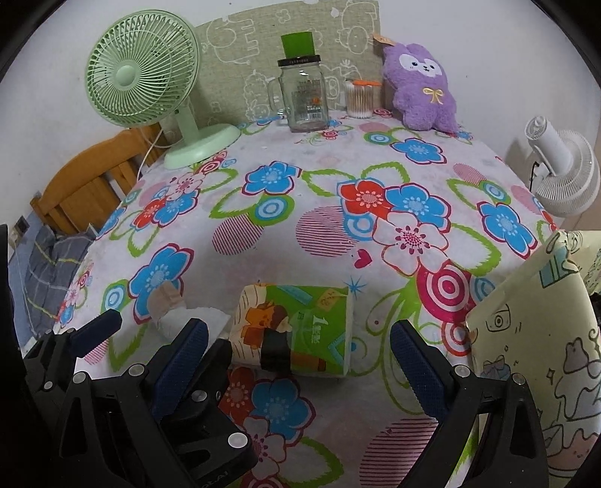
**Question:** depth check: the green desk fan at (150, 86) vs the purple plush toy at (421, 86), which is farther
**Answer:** the purple plush toy

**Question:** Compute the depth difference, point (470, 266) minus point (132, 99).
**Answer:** roughly -6.5 cm

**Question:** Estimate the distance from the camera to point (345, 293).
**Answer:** roughly 13.5 cm

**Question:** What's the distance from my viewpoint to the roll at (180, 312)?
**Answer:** roughly 15.2 cm

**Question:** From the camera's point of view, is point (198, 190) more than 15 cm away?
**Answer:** yes

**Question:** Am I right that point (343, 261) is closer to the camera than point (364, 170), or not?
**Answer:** yes

